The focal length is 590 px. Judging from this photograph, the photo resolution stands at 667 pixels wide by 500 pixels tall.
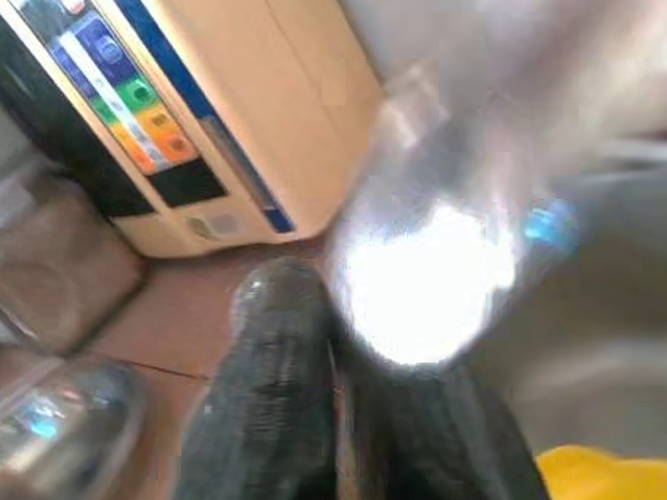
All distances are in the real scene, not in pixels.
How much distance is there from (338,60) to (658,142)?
199mm

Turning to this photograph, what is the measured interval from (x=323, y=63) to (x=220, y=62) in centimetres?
8.3

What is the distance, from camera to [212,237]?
0.417m

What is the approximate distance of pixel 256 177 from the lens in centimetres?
35.4

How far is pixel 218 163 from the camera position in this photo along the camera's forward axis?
358 mm

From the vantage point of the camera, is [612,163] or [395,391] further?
[612,163]

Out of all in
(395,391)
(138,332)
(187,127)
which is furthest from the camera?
(138,332)

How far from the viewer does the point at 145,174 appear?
40.5 cm

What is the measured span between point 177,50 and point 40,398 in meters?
0.239

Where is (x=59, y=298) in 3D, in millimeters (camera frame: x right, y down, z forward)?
(-216, 38, 448)

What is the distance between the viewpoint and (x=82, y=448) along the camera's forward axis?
34.8 centimetres

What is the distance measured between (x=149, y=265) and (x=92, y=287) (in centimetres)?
6.6

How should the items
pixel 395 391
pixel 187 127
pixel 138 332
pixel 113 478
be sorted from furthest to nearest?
pixel 138 332 → pixel 187 127 → pixel 113 478 → pixel 395 391

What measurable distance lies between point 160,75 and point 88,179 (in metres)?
0.159

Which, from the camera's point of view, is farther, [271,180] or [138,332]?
[138,332]

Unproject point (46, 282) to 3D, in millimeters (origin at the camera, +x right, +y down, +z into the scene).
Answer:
(-223, 25, 442)

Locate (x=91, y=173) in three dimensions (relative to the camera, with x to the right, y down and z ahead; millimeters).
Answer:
(-187, -59, 444)

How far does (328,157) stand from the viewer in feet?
1.234

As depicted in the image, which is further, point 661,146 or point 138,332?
point 138,332

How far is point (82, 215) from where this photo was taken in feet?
1.520

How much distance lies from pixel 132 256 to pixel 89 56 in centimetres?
19.2

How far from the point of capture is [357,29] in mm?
440

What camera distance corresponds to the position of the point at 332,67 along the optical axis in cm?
38.9
